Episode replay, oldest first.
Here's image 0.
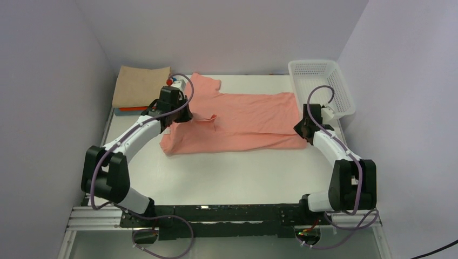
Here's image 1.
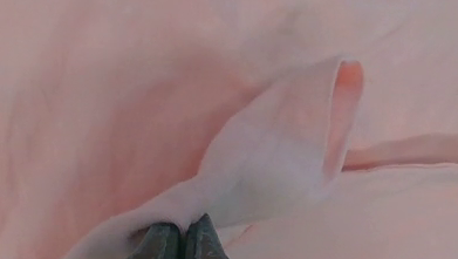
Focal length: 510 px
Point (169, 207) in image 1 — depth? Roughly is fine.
roughly 0.14 m

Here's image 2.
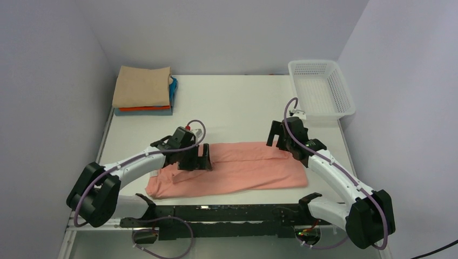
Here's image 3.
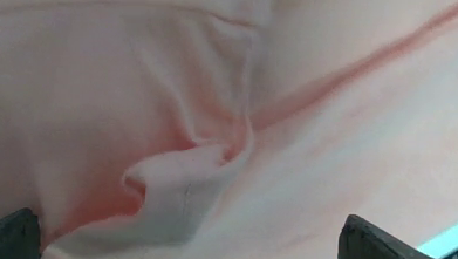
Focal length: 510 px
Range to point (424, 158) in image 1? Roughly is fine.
roughly 0.35 m

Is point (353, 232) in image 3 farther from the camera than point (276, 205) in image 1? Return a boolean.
false

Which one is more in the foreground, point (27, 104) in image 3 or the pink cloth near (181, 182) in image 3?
point (27, 104) in image 3

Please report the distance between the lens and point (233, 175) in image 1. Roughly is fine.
roughly 0.17 m

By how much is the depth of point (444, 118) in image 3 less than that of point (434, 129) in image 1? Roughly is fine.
0.12 m

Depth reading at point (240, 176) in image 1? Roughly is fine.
roughly 0.17 m

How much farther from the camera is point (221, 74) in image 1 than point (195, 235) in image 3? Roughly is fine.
0.10 m

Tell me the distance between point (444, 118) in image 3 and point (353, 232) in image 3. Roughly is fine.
roughly 0.12 m

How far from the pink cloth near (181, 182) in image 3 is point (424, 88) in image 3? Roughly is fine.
roughly 0.12 m

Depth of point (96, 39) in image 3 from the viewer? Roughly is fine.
roughly 0.14 m

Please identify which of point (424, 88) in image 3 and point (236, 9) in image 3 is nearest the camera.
point (236, 9) in image 3

